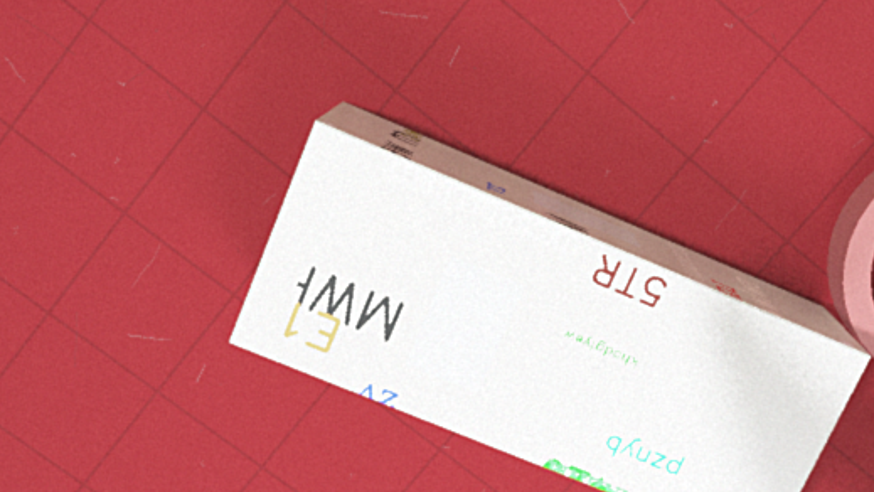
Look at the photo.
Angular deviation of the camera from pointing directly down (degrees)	13
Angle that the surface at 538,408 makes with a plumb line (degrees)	90
